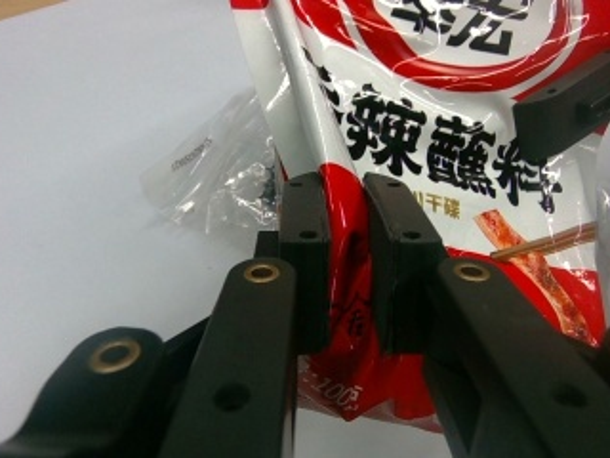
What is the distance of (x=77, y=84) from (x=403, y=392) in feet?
1.061

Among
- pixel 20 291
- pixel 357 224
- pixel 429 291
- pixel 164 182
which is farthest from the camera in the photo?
pixel 164 182

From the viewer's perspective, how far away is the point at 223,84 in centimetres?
32.9

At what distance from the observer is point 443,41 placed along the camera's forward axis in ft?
0.456

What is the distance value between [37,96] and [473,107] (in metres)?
0.302

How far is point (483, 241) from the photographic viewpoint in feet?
0.394

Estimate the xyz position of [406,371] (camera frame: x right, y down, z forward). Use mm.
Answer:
(24, 33, 95)

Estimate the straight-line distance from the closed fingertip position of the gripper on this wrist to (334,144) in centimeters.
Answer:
1.8

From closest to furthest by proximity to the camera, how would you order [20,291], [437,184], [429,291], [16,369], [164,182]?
1. [429,291]
2. [437,184]
3. [16,369]
4. [20,291]
5. [164,182]

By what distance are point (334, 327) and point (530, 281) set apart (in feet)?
0.198

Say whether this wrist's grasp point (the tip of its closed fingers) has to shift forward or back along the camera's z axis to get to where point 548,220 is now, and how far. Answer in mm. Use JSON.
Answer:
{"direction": "forward", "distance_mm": 24}

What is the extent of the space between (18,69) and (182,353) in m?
0.341

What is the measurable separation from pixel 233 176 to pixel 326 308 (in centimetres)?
19.1

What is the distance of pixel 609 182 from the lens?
1.036ft

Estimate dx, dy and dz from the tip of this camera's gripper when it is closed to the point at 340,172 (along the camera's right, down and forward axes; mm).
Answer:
(2, -10, 0)

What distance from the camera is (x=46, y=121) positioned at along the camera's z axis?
28.7cm

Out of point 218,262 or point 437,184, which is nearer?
point 437,184

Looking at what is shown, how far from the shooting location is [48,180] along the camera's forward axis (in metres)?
0.259

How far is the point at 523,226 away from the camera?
12.8 centimetres

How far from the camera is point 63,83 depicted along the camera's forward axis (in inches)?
12.19

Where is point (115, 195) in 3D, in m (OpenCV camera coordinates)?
(-0.117, -0.021, 0.258)

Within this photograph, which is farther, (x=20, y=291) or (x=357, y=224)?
(x=20, y=291)

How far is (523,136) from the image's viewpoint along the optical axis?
13.5cm

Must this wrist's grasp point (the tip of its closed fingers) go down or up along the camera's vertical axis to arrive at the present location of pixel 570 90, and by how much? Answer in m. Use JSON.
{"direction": "up", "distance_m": 0.039}

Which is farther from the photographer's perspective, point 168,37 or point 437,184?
point 168,37

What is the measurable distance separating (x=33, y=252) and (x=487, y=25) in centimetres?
24.6

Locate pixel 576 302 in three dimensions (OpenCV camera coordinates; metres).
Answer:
(0.081, 0.022, 0.121)
